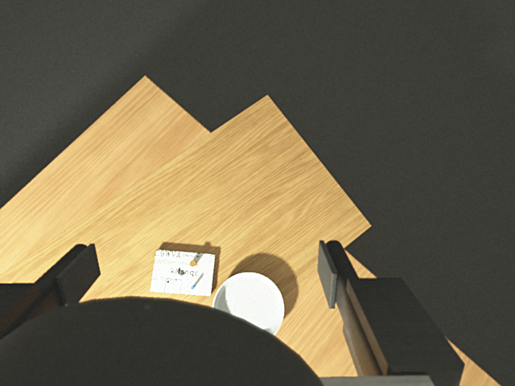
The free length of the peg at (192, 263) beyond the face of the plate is 12 millimetres.
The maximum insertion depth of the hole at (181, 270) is 5 millimetres.
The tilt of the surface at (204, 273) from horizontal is 0 deg.
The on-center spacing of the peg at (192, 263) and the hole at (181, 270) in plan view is 20 millimetres.
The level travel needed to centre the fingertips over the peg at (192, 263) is 50 millimetres.
